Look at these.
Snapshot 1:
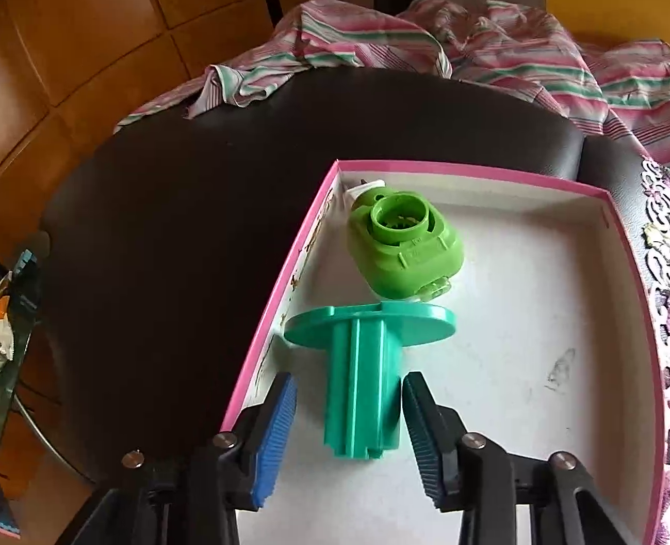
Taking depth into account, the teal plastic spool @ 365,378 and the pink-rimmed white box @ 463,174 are 14 centimeters apart.
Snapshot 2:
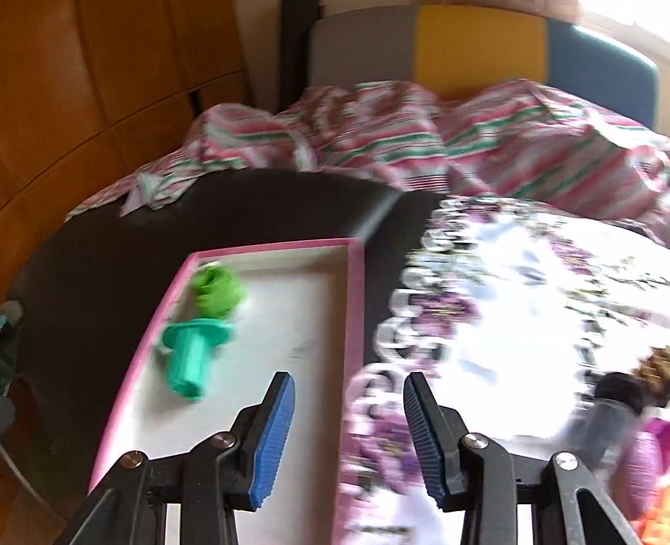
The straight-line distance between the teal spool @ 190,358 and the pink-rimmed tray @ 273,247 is 15 centimeters.
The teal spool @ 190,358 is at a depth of 23 centimeters.
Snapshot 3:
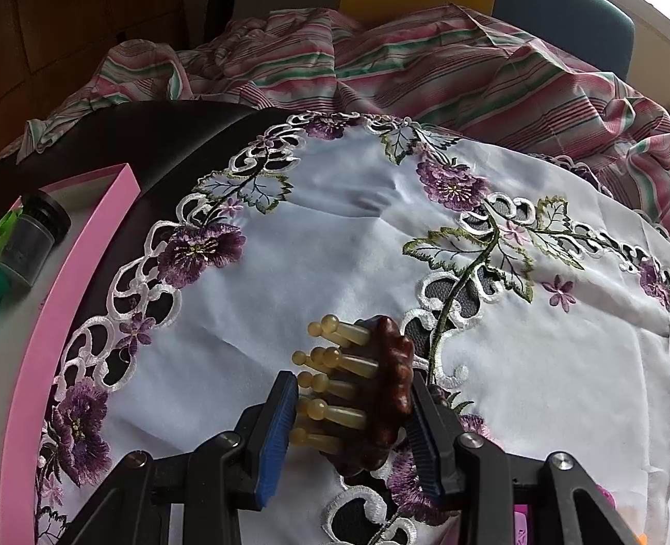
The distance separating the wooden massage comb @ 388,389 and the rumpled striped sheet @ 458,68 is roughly 49 centimeters.
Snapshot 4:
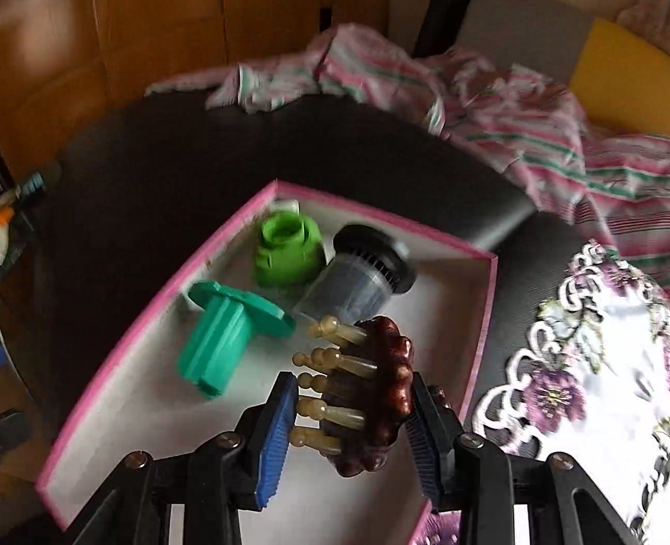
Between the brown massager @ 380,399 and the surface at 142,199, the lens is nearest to the brown massager @ 380,399.
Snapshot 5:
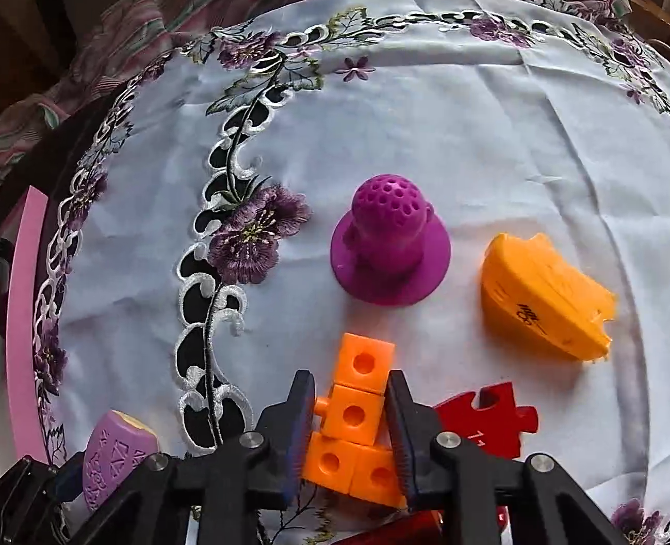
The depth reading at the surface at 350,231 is 13 centimeters.
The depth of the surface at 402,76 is 19 centimeters.
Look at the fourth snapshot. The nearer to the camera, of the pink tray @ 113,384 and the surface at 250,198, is the pink tray @ 113,384.
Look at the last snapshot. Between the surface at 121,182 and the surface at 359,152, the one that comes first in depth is the surface at 359,152.
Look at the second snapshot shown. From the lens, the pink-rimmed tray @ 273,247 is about 33 centimeters away.
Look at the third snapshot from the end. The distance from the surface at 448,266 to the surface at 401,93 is 38 centimeters.
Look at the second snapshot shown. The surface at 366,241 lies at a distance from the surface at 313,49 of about 91 centimeters.
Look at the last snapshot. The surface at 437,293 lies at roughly 14 centimeters from the camera.
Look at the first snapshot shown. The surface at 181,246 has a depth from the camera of 24 centimeters.
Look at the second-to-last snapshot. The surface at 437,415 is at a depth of 9 centimeters.
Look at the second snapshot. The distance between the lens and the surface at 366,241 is 37 centimeters.
